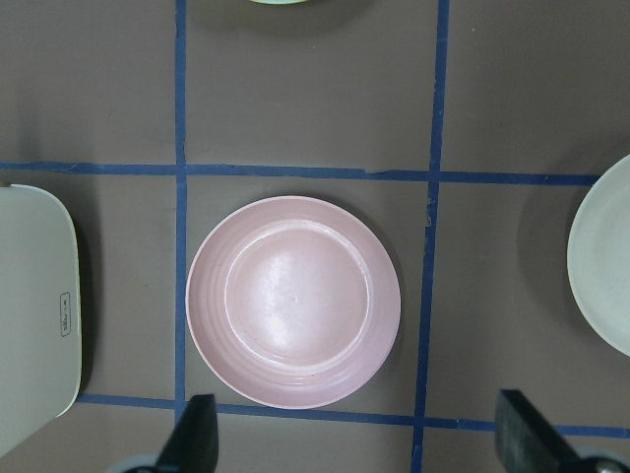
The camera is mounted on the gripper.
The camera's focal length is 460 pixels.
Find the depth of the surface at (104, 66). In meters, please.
I'd estimate 0.443 m.
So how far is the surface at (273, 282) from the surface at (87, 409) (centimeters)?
About 24.5 cm, straight-line.
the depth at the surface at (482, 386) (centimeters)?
Looks like 44.9 cm.
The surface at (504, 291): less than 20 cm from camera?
no
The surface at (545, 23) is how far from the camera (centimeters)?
The surface at (545, 23) sits about 41.0 cm away.
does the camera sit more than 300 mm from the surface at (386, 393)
yes
